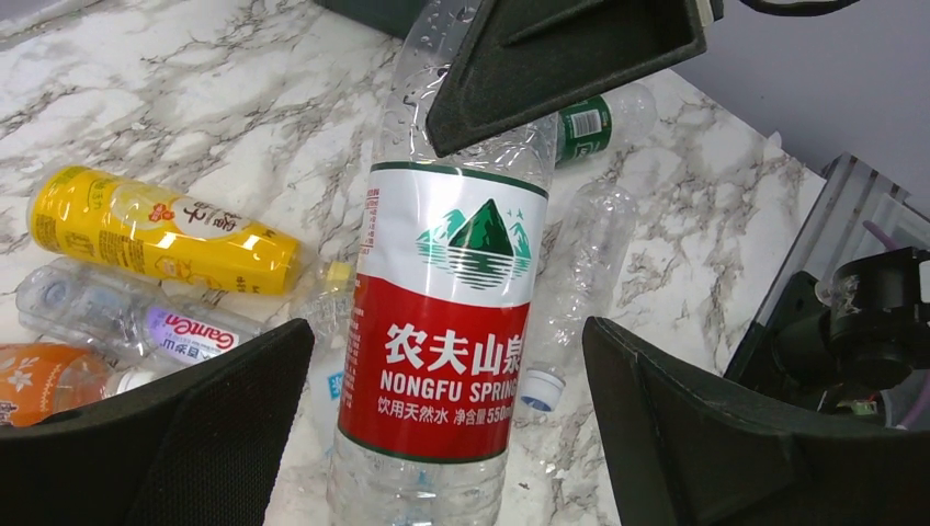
gripper aperture needed for the yellow bottle at (108,219)? Tell me briefly. Answer: Maybe 64 mm.
Estimate the real-world distance between the white-labelled bottle at (104,311) and the yellow bottle at (108,219). Tell me briefly. Answer: 64 mm or so.
How far away from the viewer does the white-labelled bottle at (104,311) sit? Tell me briefly. Answer: 320 mm, roughly.
